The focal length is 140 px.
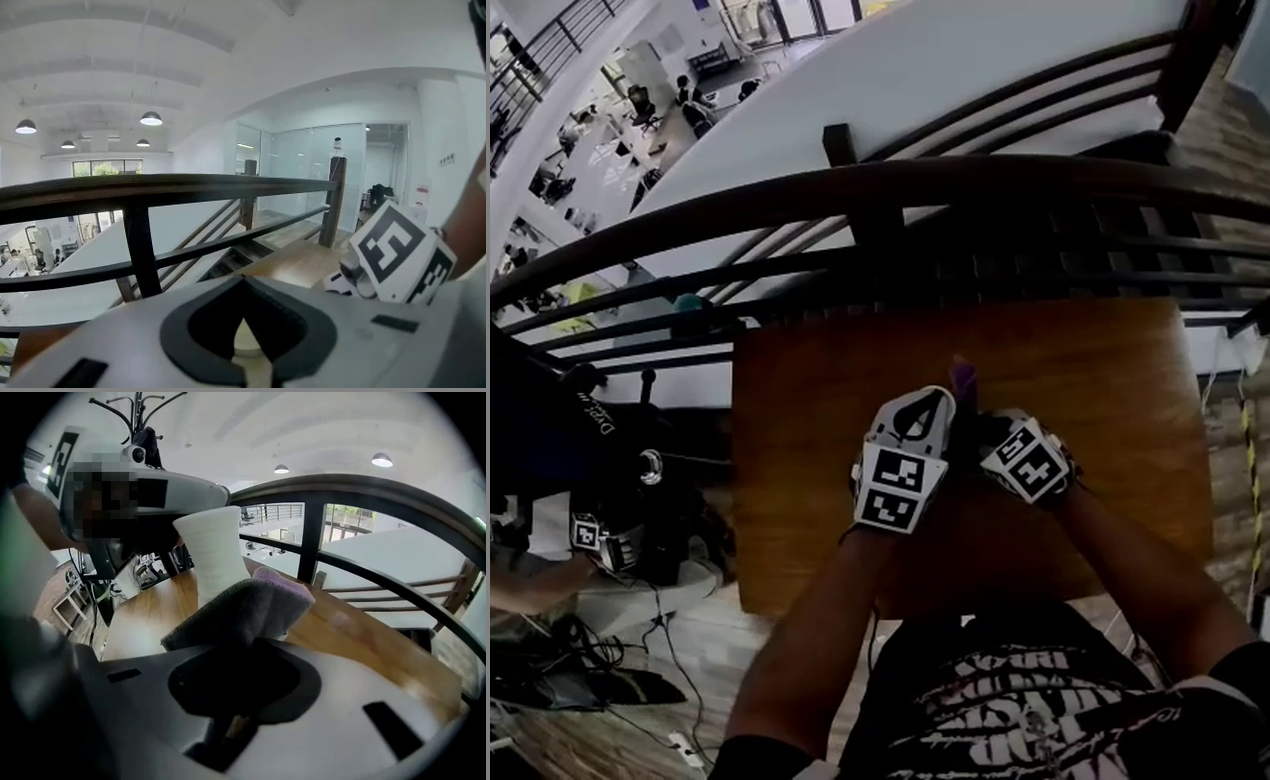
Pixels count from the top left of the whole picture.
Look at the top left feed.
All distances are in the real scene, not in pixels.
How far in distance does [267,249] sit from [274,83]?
243.3 cm

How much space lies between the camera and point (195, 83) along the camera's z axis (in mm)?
3397

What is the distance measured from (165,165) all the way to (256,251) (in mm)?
5813

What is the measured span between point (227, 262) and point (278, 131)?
3782 millimetres

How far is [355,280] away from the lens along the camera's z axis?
11.6cm

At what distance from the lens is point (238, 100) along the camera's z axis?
241.7 centimetres

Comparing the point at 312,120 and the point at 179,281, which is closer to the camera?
the point at 179,281

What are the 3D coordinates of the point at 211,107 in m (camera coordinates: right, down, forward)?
(-0.702, -2.048, 3.107)

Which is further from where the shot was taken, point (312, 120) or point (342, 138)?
point (312, 120)

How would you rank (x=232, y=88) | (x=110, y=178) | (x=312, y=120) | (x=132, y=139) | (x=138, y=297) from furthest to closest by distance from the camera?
(x=132, y=139) > (x=312, y=120) > (x=232, y=88) > (x=138, y=297) > (x=110, y=178)

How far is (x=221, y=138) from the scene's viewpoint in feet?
10.876

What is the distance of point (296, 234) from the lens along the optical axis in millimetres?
2774

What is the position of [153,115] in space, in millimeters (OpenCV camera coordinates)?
(-2064, -1873, 2870)

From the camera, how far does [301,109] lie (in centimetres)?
348.3

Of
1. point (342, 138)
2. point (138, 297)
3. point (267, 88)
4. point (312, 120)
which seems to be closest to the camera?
point (138, 297)

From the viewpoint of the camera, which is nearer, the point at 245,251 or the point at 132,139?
the point at 245,251

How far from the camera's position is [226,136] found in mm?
3296

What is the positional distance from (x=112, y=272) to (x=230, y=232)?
7.409ft

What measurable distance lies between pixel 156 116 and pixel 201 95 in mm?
1358

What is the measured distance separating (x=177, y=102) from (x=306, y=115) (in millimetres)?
3999

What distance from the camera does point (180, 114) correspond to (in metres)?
4.735

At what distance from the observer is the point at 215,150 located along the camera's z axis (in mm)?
3530

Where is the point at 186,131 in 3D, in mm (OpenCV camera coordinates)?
(-1819, -2070, 4357)
